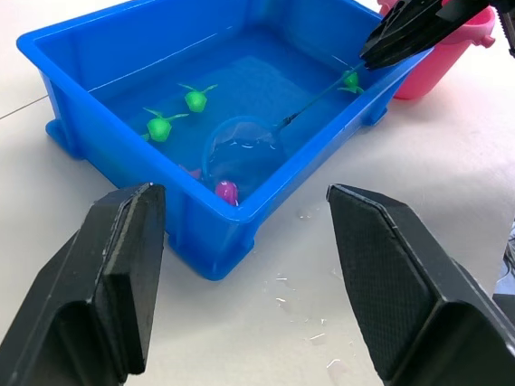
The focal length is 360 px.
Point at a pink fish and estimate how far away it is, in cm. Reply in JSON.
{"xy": [225, 190], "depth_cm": 24.4}
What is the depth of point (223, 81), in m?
0.329
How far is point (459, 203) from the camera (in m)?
0.324
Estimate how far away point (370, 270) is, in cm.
7.3
